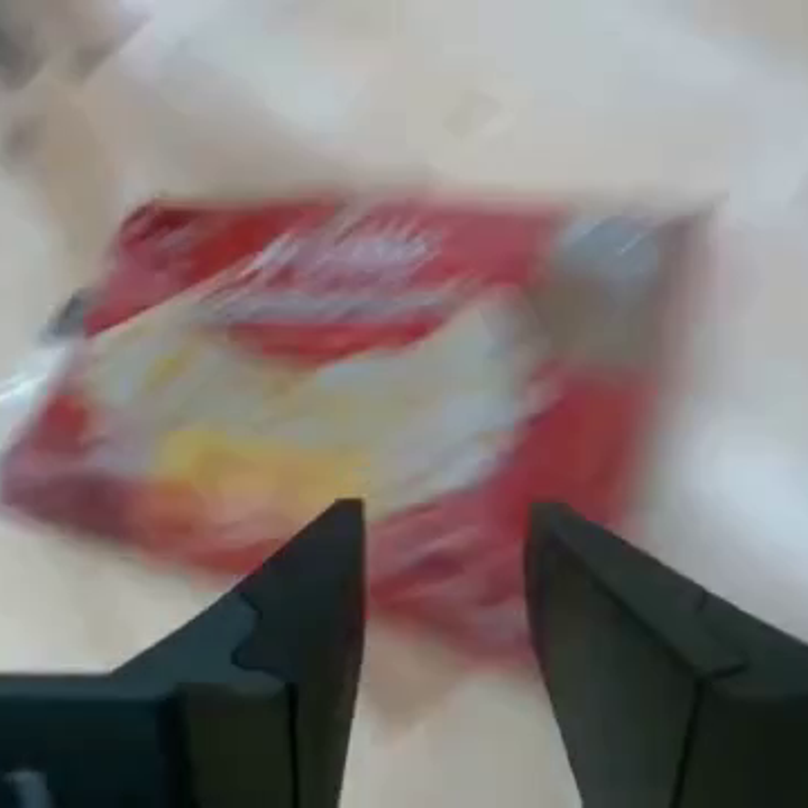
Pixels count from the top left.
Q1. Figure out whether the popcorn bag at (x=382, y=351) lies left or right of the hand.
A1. left

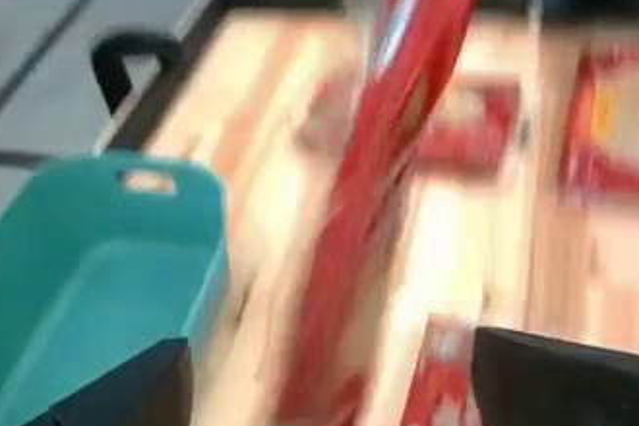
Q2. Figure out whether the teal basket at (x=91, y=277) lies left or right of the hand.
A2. left

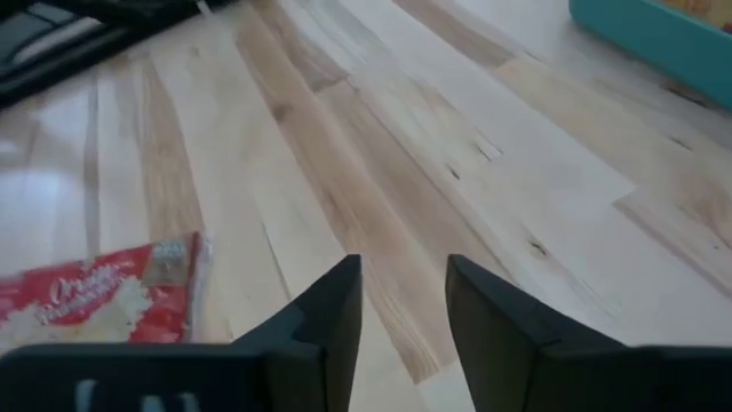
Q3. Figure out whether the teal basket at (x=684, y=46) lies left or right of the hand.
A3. right

